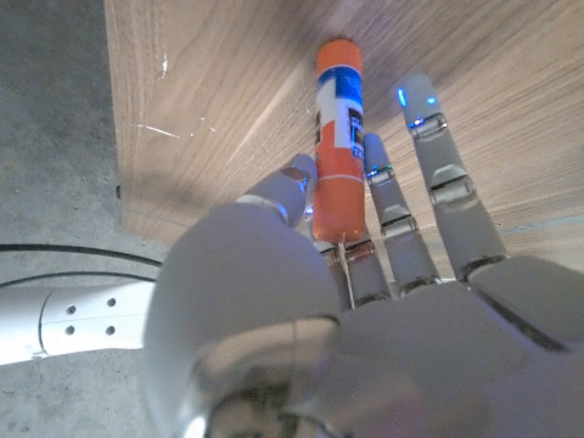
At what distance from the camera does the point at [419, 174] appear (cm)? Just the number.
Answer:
26.8
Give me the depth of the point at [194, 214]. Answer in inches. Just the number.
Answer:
19.1
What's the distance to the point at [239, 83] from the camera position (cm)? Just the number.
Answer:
20.0
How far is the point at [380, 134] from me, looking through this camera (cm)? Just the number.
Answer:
22.5
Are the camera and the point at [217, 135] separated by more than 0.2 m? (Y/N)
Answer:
Y
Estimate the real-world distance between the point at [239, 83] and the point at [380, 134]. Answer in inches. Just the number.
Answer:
4.6
